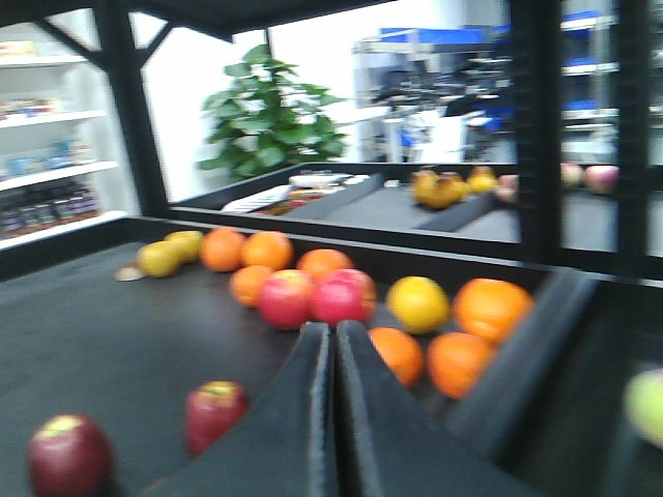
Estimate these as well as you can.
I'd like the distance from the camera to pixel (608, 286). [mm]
Approximately 702 millimetres
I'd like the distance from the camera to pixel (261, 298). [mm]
Approximately 788 millimetres
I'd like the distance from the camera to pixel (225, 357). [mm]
Approximately 738 millimetres
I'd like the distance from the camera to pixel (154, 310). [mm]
Approximately 936 millimetres
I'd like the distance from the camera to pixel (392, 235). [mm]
Approximately 1031 millimetres
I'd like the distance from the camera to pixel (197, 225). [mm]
Approximately 1257 millimetres
